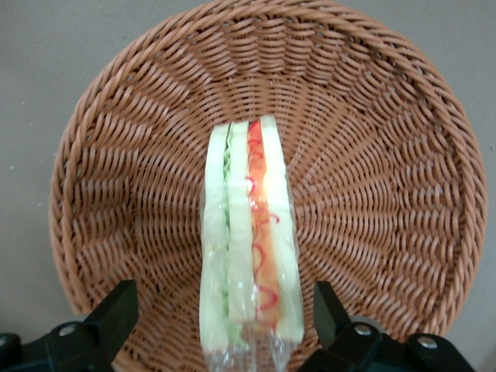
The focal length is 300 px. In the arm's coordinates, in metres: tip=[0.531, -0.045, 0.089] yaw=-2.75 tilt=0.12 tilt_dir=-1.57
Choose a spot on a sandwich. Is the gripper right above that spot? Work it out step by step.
Sandwich: at (248, 241)
Spot straight below the gripper: (227, 286)
Gap right in the image ≈ 0.012 m
Gap up in the image ≈ 0.026 m
Image right, in the arm's axes = (cos(yaw), sin(yaw)) = (cos(-2.75), sin(-2.75)) = (-0.924, -0.382)
Image up, in the arm's axes = (-sin(yaw), cos(yaw)) = (0.382, -0.924)
Move = gap right × image right + gap up × image up = 0.012 × (-0.924, -0.382) + 0.026 × (0.382, -0.924) = (-0.001, -0.029) m
New position = tip + move = (0.531, -0.045) + (-0.001, -0.029) = (0.530, -0.074) m
Length of the move = √((-0.001)² + (-0.029)²) = 0.029 m
Lined up (within 0.02 m)? 0.029 ≥ 0.02, so no
